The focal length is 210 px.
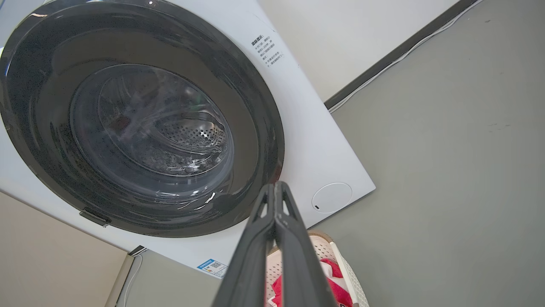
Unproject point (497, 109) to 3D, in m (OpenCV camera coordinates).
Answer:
(0.582, -0.158, 0.503)

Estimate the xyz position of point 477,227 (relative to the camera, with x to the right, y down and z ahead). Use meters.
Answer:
(0.404, 0.110, 0.388)

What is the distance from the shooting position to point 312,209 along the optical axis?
1.956 feet

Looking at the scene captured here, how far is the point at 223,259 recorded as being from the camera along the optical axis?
2.238 ft

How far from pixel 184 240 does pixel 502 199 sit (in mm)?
759

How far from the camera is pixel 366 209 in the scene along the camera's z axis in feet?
1.883

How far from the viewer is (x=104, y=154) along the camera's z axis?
0.439 meters

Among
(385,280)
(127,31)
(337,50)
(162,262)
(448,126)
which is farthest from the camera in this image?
(162,262)

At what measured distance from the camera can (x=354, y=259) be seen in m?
0.512

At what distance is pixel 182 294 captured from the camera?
0.897 metres

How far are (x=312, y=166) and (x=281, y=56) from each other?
9.91 inches

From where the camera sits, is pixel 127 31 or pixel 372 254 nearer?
pixel 127 31

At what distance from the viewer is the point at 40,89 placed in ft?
1.028

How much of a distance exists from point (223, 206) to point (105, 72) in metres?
0.339

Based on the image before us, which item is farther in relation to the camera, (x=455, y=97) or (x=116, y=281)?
(x=116, y=281)

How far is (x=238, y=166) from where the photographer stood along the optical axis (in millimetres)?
446

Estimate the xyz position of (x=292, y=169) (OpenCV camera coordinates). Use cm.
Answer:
(4.9, -0.4, 50.3)

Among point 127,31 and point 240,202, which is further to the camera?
point 240,202

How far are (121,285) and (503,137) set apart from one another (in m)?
2.046

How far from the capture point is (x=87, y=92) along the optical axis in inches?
13.72

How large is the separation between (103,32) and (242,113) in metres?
0.227

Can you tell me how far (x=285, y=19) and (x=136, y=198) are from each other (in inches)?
32.42

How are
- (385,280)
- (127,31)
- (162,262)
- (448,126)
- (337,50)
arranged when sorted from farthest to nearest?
(162,262)
(337,50)
(448,126)
(385,280)
(127,31)
